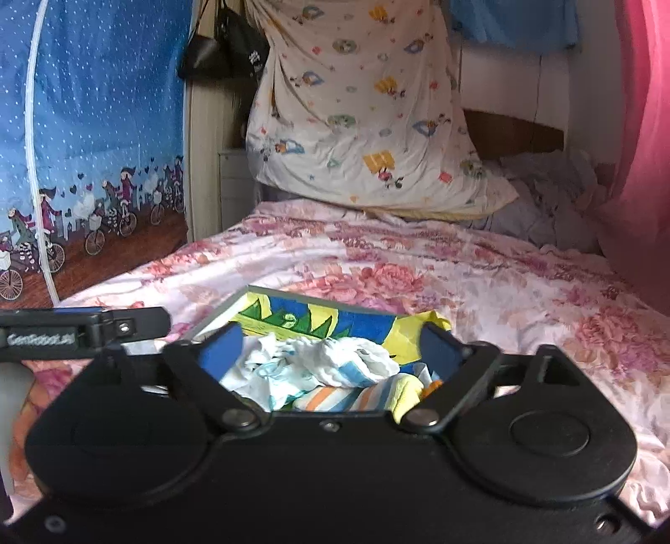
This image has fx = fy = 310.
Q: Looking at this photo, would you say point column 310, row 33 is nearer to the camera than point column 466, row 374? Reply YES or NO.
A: NO
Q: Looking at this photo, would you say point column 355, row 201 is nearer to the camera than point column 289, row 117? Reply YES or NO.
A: YES
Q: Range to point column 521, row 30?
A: 1.20 m
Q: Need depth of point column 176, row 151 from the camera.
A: 1.25 m
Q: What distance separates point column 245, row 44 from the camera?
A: 1.26 m
